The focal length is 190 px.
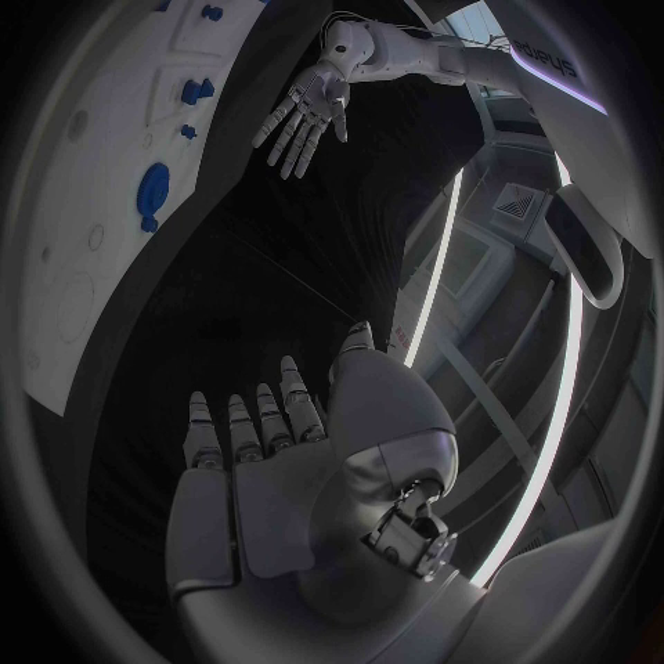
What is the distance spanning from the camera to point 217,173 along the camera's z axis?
0.368 m

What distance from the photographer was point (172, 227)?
0.271 meters

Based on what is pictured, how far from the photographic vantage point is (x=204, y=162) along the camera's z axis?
0.882 feet

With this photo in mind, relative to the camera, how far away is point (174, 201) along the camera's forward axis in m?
0.234

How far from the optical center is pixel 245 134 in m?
0.377

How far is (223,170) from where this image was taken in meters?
0.391
